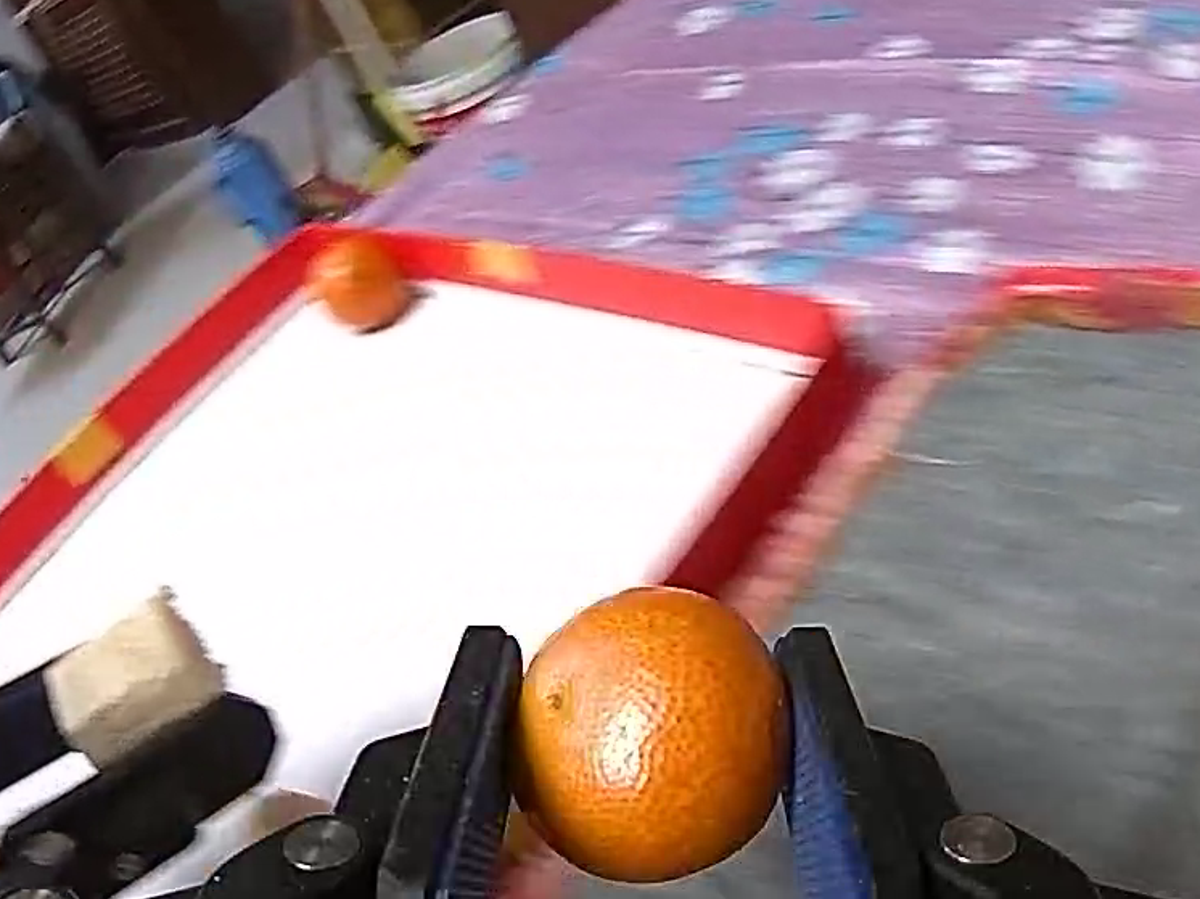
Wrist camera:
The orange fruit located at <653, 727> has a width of 2.8 cm.
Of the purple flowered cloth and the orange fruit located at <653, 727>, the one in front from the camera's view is the orange fruit.
